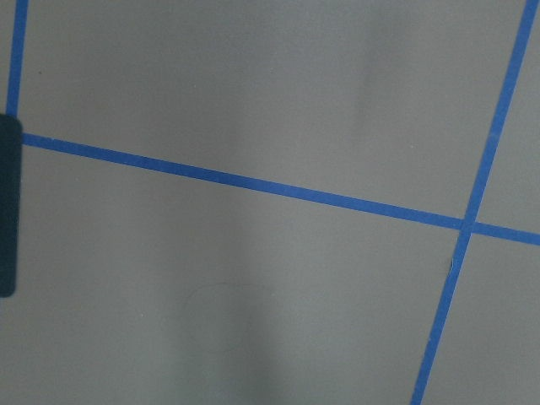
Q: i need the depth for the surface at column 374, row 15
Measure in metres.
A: 0.309
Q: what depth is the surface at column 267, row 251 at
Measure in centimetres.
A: 34.5
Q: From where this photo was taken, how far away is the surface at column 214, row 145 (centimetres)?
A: 32.8
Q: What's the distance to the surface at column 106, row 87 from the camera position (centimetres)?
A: 32.1
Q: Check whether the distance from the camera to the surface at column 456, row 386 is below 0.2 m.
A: nope
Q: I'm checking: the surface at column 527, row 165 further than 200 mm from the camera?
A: yep
